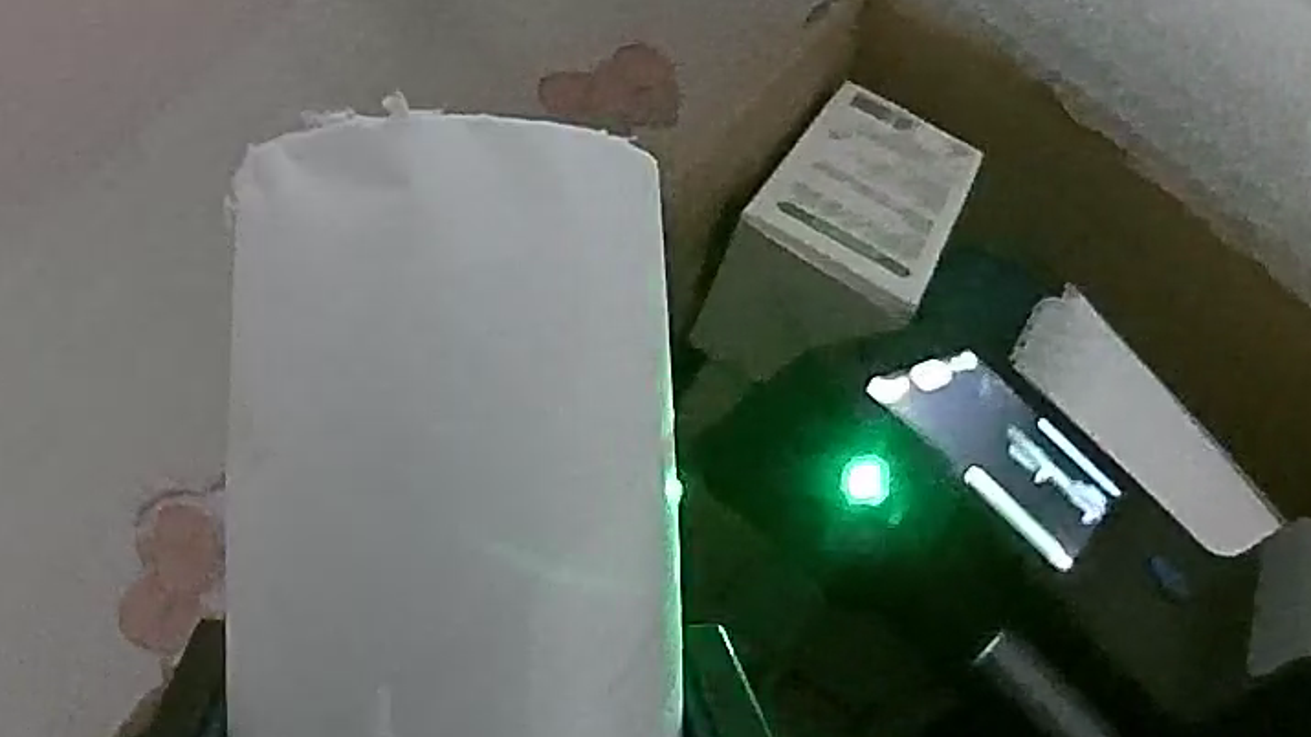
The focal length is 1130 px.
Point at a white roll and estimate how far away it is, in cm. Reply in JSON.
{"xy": [453, 572], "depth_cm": 9.5}
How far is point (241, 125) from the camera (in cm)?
42.9
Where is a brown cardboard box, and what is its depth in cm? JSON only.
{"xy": [1308, 415], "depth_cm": 29.1}
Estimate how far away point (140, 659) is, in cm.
33.5
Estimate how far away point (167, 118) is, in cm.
41.7
